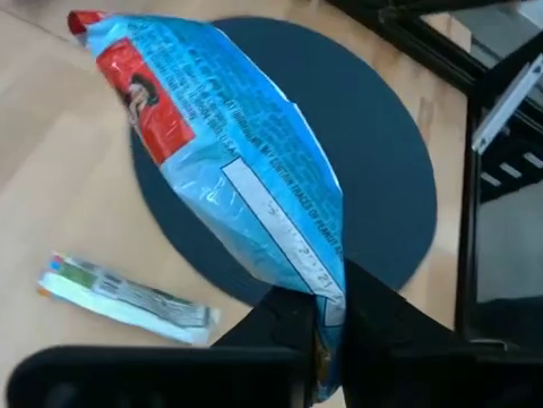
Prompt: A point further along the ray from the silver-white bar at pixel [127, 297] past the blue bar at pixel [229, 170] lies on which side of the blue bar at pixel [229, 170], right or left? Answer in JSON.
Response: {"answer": "right"}

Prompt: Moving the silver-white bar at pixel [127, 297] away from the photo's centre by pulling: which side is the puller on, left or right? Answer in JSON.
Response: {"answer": "left"}

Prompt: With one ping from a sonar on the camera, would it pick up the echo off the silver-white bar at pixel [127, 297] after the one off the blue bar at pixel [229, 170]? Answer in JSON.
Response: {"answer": "yes"}

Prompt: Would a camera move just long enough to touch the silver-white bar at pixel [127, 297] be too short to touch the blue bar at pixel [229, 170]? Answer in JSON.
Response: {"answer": "no"}

